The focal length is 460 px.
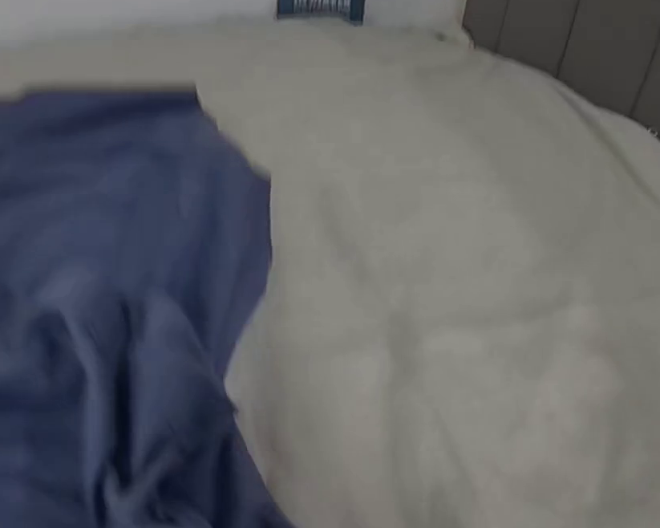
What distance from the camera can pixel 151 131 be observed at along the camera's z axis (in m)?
0.245

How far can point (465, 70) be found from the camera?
55.0 cm

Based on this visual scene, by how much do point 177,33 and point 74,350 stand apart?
0.639 metres

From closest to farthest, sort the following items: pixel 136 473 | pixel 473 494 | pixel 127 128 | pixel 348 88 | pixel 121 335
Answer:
1. pixel 136 473
2. pixel 121 335
3. pixel 473 494
4. pixel 127 128
5. pixel 348 88

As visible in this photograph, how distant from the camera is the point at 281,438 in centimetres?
13.7

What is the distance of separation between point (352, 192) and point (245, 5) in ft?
2.575

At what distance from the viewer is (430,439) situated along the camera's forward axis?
148 mm

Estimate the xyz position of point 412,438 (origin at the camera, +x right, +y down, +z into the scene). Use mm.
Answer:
(30, 57, 147)

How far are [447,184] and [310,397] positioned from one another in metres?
0.181

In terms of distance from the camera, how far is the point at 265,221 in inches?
8.45

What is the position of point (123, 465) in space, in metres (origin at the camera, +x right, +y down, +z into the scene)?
(-0.046, 0.045, 0.088)

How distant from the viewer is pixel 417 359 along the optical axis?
0.174 m

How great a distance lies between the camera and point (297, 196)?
9.51 inches

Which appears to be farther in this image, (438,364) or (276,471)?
(438,364)

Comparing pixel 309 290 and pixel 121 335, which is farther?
pixel 309 290

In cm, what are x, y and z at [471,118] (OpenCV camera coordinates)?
(12.7, -13.2, 39.2)

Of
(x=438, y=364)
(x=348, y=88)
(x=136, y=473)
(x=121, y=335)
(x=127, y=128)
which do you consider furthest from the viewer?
(x=348, y=88)

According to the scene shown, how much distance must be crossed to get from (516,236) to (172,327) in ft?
0.674

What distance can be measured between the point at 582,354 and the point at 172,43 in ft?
1.848

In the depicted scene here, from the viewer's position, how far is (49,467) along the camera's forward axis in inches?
3.29

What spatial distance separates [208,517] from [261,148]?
231mm

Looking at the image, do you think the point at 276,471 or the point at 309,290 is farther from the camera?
the point at 309,290

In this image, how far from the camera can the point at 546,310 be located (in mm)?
213
